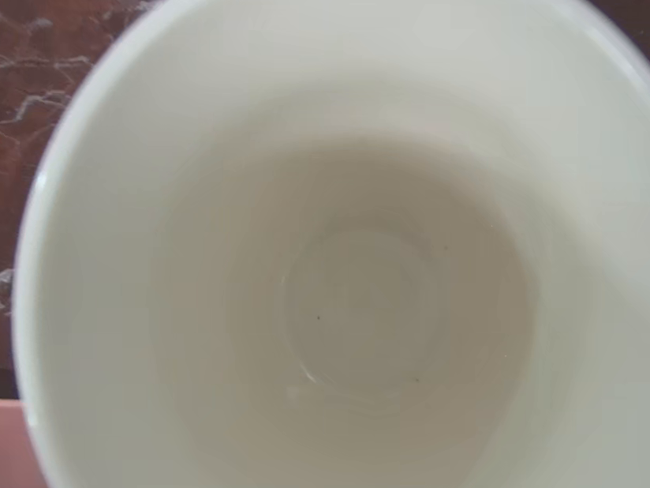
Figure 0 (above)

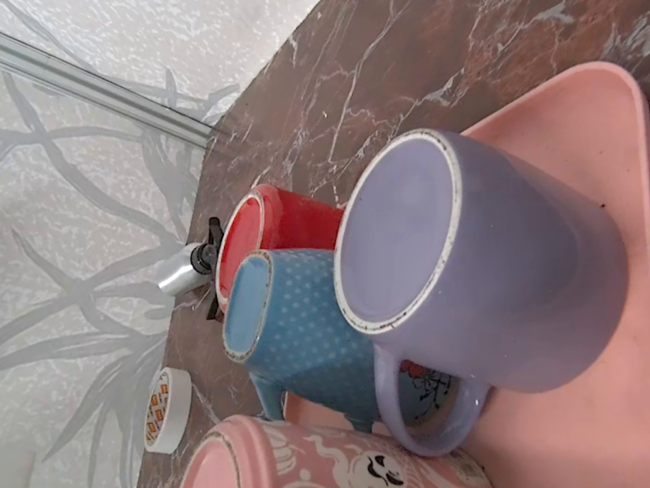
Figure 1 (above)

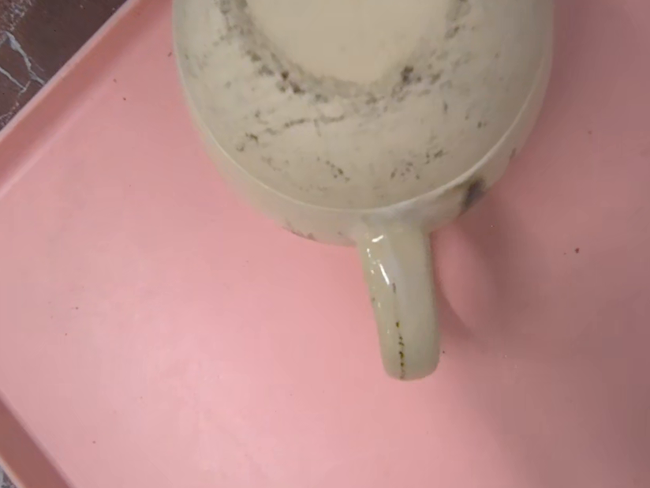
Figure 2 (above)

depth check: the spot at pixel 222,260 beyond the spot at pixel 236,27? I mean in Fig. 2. yep
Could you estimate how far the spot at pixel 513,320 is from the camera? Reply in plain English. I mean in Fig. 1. From the lens, the spot at pixel 513,320 is about 185 millimeters away.
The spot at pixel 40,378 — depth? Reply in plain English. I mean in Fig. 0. The camera sees the spot at pixel 40,378 at a depth of 62 millimeters.
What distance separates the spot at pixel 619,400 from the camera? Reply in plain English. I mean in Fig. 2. The spot at pixel 619,400 lies at roughly 183 millimeters from the camera.
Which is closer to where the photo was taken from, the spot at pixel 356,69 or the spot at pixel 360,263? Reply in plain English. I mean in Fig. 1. Weighing the spot at pixel 356,69 against the spot at pixel 360,263 for camera distance, the nearer is the spot at pixel 360,263.
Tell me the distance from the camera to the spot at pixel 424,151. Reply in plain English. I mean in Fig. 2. In camera coordinates, the spot at pixel 424,151 has a depth of 118 millimeters.
